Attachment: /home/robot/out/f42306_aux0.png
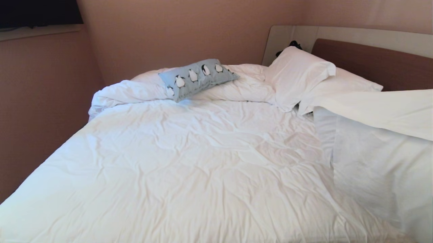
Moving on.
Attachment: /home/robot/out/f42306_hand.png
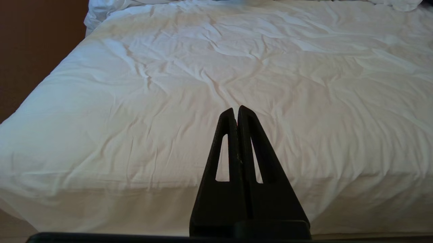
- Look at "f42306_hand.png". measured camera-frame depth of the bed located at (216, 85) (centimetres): 59
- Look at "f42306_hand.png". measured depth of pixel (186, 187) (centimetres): 43
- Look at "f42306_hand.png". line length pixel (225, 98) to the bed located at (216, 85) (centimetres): 6
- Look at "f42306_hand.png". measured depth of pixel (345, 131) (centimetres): 47
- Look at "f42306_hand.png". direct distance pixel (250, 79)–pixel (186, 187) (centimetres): 34
